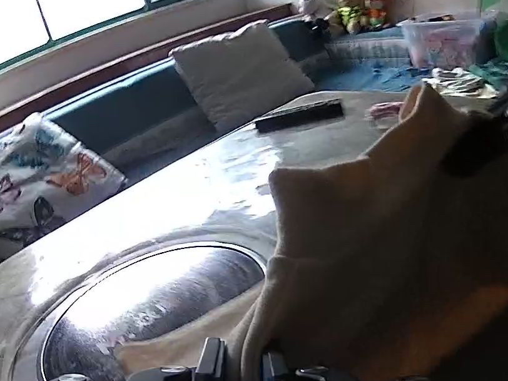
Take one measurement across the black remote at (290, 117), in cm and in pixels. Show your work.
True size ≈ 15.9 cm
Endpoints: (255, 125), (342, 107)
Size in the image = √((342 − 255)² + (125 − 107)²) = 89 px
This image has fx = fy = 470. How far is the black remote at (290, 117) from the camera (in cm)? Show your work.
Distance from the camera = focal length × true size ÷ size in the image = 470 × 15.9 ÷ 89 = 84.0 cm
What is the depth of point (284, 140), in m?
0.738
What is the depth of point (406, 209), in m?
0.170
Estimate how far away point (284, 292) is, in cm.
14.0
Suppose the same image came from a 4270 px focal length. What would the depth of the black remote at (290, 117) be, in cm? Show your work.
Distance from the camera = focal length × true size ÷ size in the image = 4270 × 15.9 ÷ 89 = 762.8 cm
